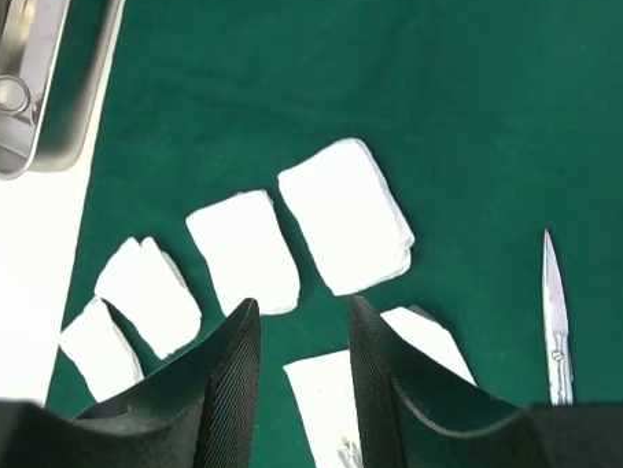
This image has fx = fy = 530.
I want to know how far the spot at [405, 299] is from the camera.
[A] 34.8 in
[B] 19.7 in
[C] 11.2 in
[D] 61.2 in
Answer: C
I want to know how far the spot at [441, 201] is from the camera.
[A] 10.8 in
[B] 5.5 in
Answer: A
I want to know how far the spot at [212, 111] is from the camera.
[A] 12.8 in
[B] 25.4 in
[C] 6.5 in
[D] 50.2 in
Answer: A
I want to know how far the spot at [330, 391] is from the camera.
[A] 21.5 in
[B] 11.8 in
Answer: B
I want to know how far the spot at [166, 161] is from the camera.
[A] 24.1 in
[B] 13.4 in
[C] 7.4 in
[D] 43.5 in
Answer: B
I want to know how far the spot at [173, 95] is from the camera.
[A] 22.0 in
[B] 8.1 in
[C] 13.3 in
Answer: C
